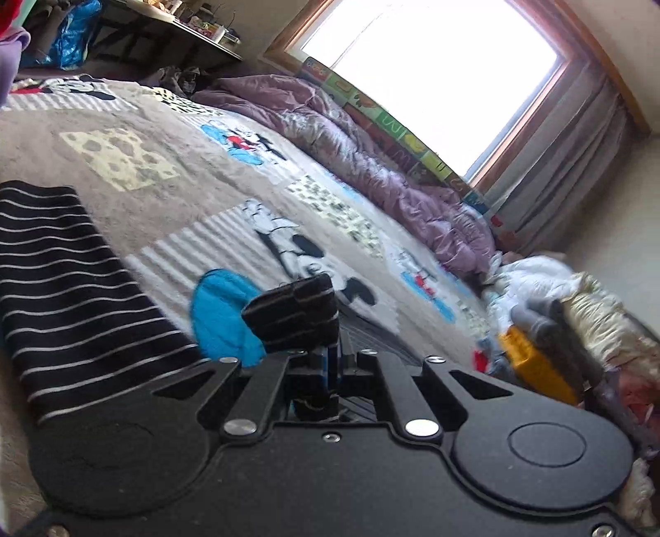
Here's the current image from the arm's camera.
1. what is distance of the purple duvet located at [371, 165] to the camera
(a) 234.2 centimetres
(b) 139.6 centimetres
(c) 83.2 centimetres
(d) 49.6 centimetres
b
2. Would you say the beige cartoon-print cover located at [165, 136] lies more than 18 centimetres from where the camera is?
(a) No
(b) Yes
b
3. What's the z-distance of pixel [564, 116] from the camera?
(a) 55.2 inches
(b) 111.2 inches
a
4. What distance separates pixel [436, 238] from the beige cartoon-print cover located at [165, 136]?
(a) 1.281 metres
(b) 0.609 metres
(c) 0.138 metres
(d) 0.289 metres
a
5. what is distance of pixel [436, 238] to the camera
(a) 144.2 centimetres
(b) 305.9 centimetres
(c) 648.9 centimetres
a
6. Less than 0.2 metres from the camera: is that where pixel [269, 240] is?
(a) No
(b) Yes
a
